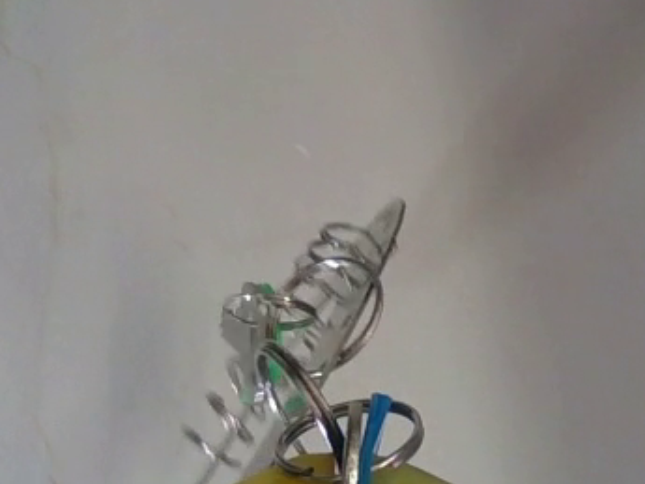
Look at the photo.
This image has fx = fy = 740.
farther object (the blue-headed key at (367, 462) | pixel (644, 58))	Pixel (644, 58).
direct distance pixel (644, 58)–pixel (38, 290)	336 millimeters.
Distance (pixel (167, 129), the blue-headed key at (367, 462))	278 millimeters.
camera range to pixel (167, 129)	340 millimeters.
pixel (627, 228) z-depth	358 millimeters.
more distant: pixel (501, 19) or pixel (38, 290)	Pixel (501, 19).
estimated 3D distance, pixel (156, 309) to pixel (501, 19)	243 millimeters.
